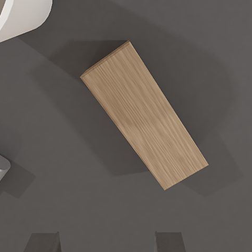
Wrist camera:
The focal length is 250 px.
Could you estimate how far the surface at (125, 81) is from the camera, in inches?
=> 7.4 inches, roughly.
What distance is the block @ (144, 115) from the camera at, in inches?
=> Somewhere near 7.8 inches.
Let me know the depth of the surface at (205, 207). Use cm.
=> About 27.4 centimetres from the camera.
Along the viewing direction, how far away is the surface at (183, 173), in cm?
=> 21.6 centimetres.
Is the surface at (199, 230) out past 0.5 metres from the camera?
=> No
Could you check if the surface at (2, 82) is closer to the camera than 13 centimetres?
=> No
